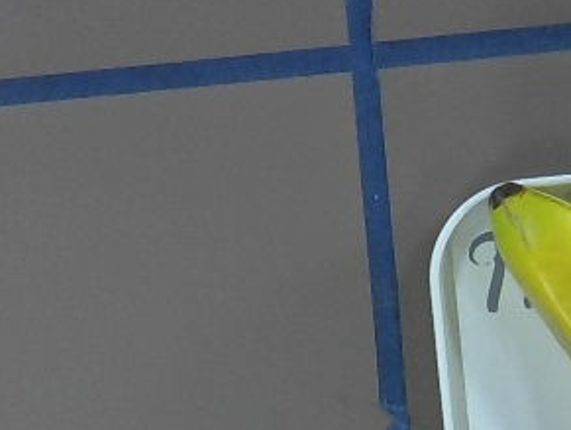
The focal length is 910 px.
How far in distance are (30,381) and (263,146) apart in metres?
0.12

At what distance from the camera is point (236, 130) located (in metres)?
0.34

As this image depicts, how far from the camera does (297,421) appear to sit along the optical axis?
0.34 meters

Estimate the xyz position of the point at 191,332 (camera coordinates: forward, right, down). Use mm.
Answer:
(341, -36, 44)

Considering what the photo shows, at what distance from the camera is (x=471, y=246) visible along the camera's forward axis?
0.34 metres

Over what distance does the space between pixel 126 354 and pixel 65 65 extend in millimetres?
110

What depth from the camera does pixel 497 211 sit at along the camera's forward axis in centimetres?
32.1

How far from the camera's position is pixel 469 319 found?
0.34 meters

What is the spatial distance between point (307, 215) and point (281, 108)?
0.133 feet

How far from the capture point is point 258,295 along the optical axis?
342 millimetres

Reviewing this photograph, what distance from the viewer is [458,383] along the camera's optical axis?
13.33 inches

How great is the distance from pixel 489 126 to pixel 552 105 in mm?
24

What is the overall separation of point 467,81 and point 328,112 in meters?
0.05

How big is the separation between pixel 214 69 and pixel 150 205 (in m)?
0.06

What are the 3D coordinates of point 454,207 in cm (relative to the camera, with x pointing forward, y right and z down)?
(34.5, 6.3, -0.3)

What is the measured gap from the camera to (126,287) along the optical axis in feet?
1.12

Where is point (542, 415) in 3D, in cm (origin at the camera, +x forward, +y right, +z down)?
(34.4, 9.7, 7.6)

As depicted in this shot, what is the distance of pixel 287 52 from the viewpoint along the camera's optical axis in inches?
13.51
